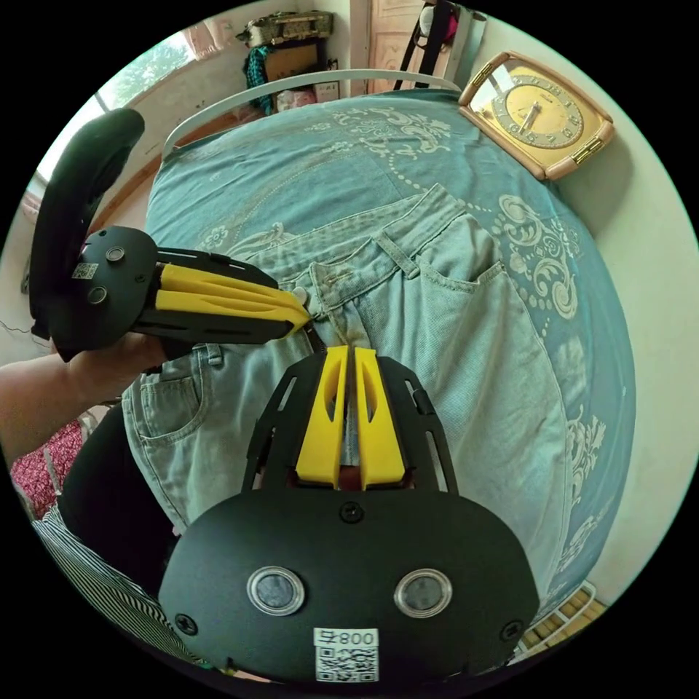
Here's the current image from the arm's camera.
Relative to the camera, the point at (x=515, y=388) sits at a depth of 21 cm.
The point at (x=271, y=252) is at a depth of 23 cm.
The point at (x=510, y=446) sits 20 cm from the camera.
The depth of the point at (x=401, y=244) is 22 cm.
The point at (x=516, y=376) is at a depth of 21 cm.
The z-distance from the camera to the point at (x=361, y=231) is 24 cm.
